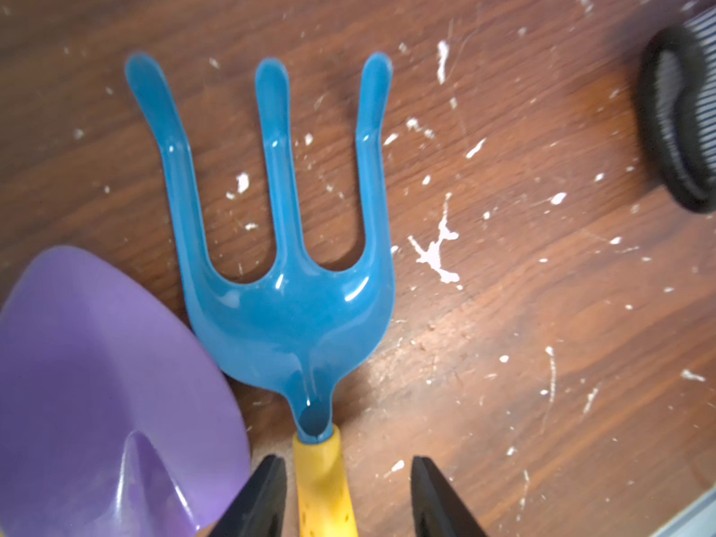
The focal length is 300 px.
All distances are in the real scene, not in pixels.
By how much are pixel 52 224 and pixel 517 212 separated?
0.166m

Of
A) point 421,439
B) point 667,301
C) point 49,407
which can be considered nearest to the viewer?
point 49,407

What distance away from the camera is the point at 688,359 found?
6.52 inches

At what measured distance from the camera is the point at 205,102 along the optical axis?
0.320 feet

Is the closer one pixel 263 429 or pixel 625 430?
pixel 263 429

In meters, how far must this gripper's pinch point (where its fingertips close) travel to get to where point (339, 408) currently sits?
0.025

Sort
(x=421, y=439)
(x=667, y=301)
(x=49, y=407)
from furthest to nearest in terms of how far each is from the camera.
1. (x=667, y=301)
2. (x=421, y=439)
3. (x=49, y=407)

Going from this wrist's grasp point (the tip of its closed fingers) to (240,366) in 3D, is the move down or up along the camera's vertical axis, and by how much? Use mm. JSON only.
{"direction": "up", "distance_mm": 25}

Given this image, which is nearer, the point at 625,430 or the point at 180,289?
the point at 180,289

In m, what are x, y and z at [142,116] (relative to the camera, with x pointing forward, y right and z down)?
(0.093, -0.067, -0.044)

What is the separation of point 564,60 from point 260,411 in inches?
6.94

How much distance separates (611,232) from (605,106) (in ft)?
0.166

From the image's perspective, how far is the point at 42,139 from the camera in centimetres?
8.7

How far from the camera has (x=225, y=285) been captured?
0.099 m

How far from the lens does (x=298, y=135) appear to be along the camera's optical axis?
0.105 meters

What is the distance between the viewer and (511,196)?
0.129 metres

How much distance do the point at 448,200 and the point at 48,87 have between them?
0.132 meters

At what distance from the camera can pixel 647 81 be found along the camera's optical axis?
0.442ft

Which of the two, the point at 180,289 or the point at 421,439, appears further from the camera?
the point at 421,439

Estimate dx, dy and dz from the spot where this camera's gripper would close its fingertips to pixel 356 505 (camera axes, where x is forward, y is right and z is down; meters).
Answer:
(0.029, 0.004, 0.036)

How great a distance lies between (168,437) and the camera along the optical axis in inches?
3.86

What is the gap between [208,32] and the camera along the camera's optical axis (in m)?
0.097

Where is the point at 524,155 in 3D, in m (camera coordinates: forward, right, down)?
(0.129, 0.068, -0.042)

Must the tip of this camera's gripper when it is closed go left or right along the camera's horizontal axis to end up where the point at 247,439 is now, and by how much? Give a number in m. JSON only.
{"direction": "left", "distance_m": 0.036}

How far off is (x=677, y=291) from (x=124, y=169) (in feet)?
0.808

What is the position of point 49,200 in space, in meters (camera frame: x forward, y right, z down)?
(0.088, -0.094, -0.019)

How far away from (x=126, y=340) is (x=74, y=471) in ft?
0.142
